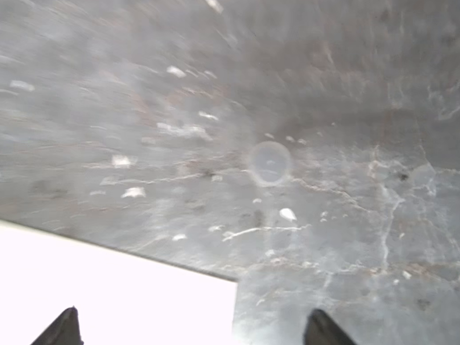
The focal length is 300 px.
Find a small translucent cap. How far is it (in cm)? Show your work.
Location: (269, 163)
Endpoints: (247, 163), (292, 163)
Size in pixels = 292 - 247 = 45 px
Real size ≈ 3.0 cm
Distance = focal length · real size / size in pixels = 300 · 3.0 / 45 = 20.0 cm
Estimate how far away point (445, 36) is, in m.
0.18
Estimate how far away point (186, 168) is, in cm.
21.7
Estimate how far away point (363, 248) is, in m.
0.19
